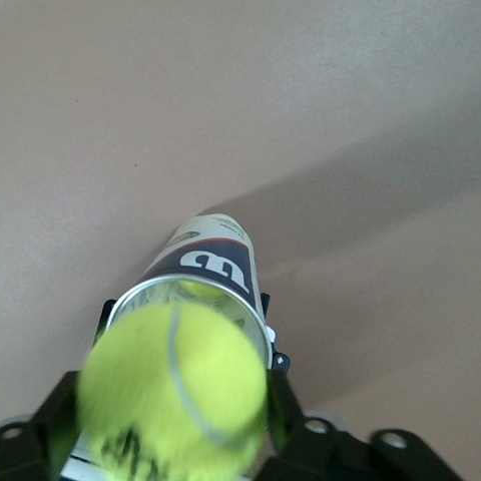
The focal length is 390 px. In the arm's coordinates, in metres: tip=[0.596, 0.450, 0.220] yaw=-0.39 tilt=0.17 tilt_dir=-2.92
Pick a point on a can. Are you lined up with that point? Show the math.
Can: pixel (203, 269)
Spot straight below the gripper: (218, 256)
Gap right in the picture ≈ 0.009 m (as if seen from straight overhead; perspective puts the point's pixel left of the landing spot)
Gap up in the picture ≈ 0.042 m (as if seen from straight overhead; perspective puts the point's pixel below the landing spot)
Picture right, in the arm's axes = (cos(yaw), sin(yaw)) = (cos(-0.39), sin(-0.39)) = (0.925, -0.380)
Picture up, in the arm's axes = (-sin(yaw), cos(yaw)) = (0.380, 0.925)
Move = gap right × picture right + gap up × picture up = 0.009 × (0.925, -0.380) + 0.042 × (0.380, 0.925) = (0.024, 0.035) m
Target = tip + move = (0.596, 0.450) + (0.024, 0.035) = (0.620, 0.485) m
Distance to move = √(0.024² + 0.035²) = 0.042 m
Lined up (within 0.02 m)? 0.042 ≥ 0.02, so no
